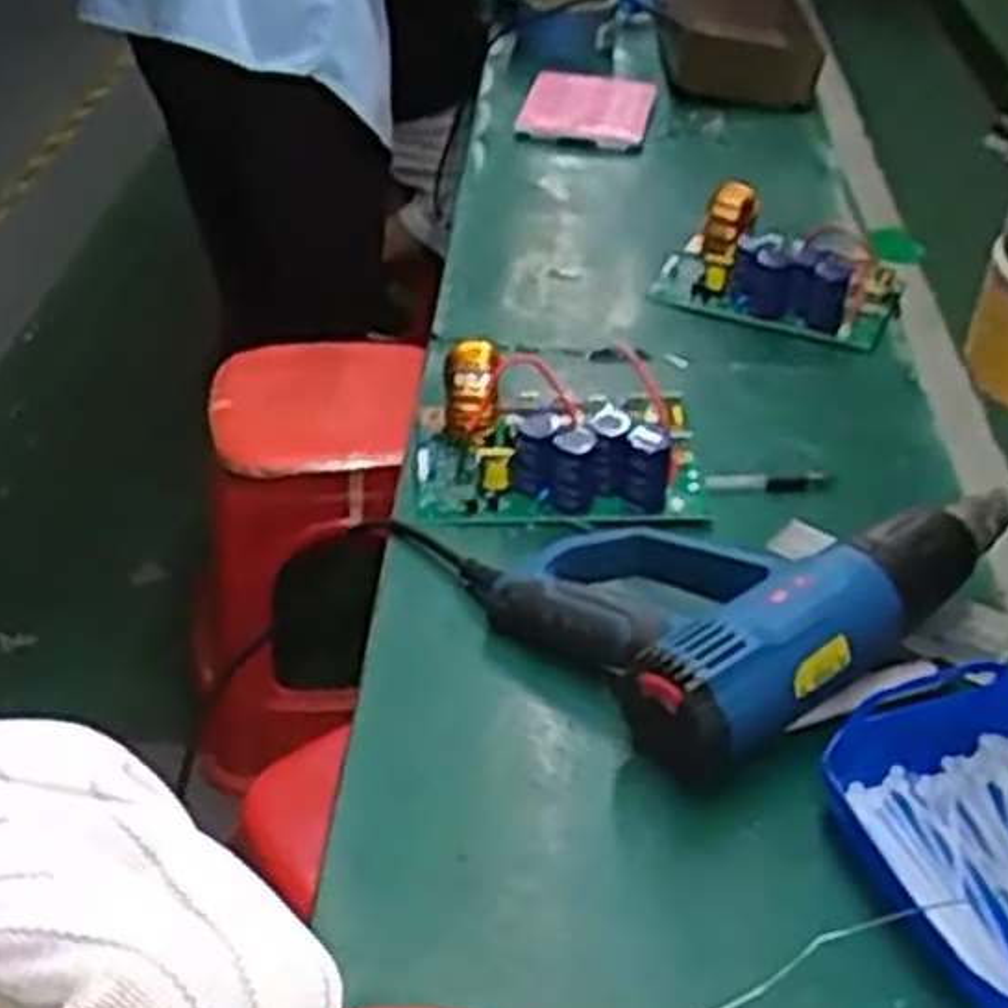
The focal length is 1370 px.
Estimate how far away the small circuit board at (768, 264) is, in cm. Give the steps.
Edge pixels: (687, 241), (898, 309)
Real span ≈ 19.4 cm
Span in the image = √((898 − 687)² + (309 − 241)²) = 222 px
Depth = focal length × real span / span in the image = 1370 × 19.4 / 222 = 119.7 cm
